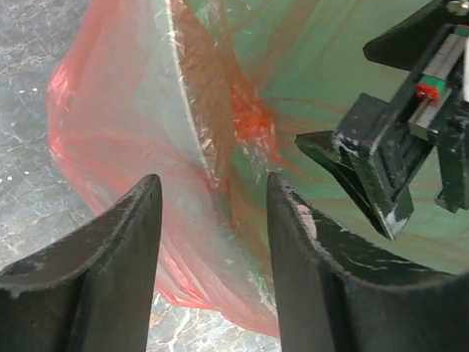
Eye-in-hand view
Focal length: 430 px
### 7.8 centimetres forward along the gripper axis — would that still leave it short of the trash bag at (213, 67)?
No.

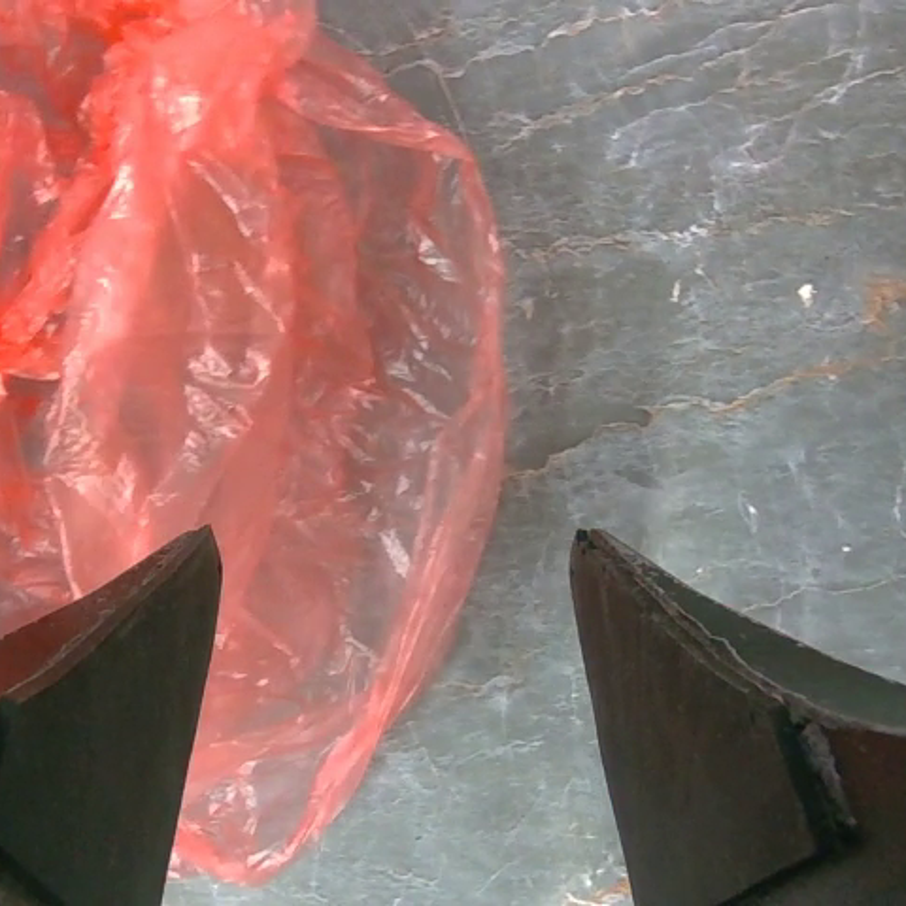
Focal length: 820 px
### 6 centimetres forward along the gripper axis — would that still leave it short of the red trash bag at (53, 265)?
Yes.

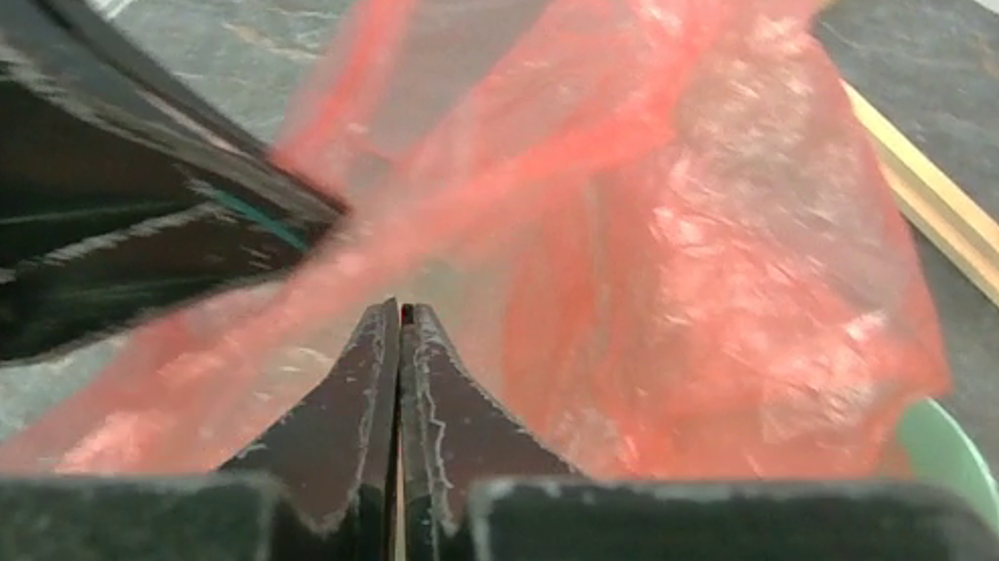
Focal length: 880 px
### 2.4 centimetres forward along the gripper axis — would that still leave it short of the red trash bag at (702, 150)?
Yes.

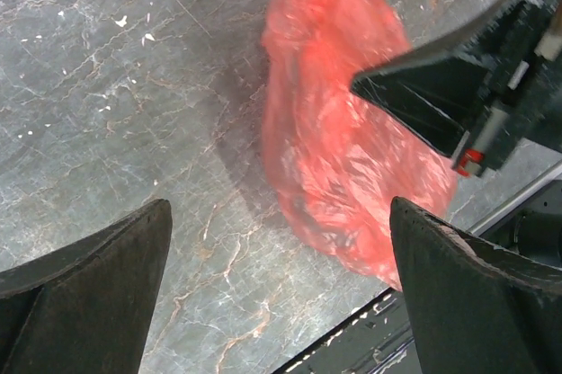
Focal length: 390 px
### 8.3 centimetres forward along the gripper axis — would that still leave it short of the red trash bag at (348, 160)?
Yes.

